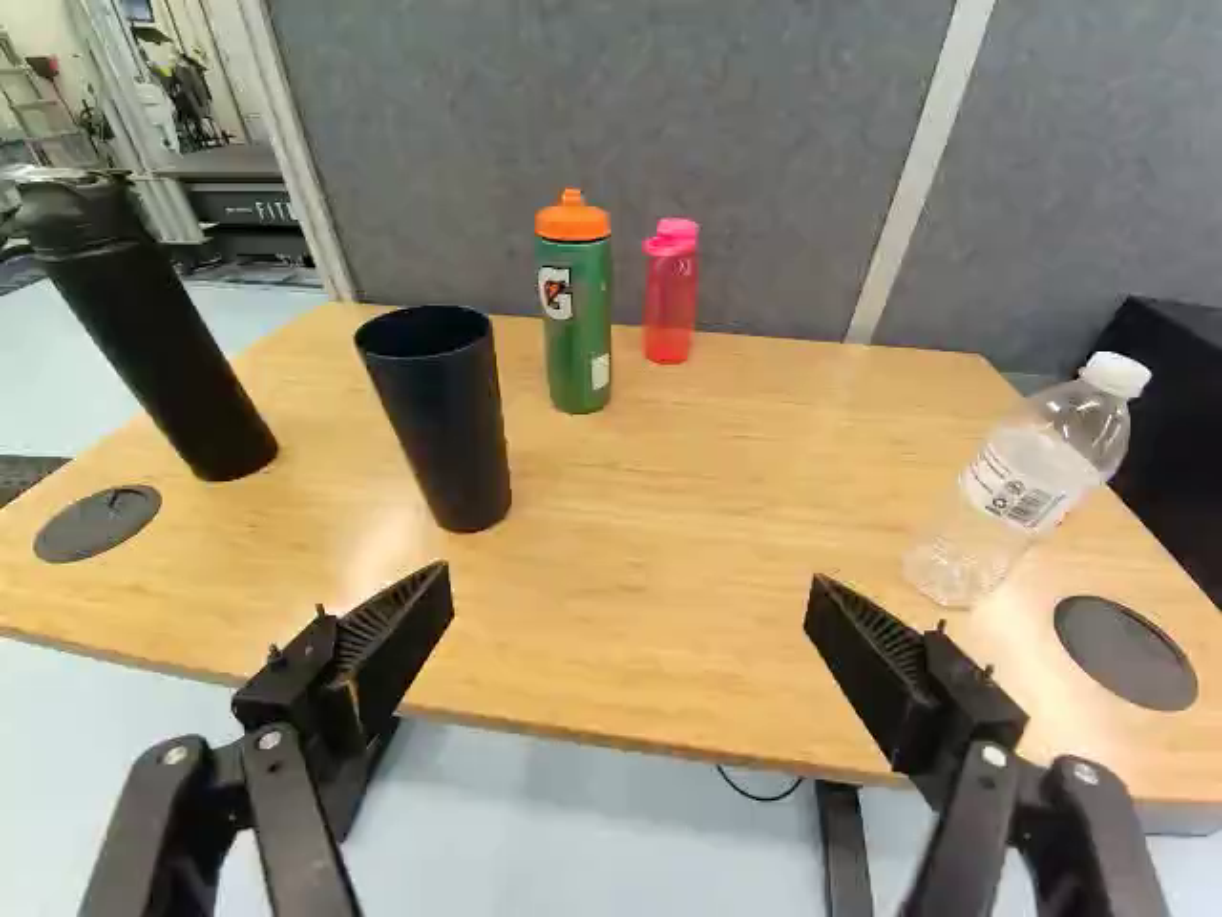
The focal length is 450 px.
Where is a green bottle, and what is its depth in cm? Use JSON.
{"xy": [577, 321], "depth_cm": 46.6}
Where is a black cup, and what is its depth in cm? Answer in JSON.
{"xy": [443, 423], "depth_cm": 31.7}
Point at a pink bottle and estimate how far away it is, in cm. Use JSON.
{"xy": [669, 298], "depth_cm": 57.9}
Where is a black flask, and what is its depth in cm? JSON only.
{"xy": [165, 354], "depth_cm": 35.7}
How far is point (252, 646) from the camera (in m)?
0.314
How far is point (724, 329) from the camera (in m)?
0.753
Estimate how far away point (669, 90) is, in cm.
56.5
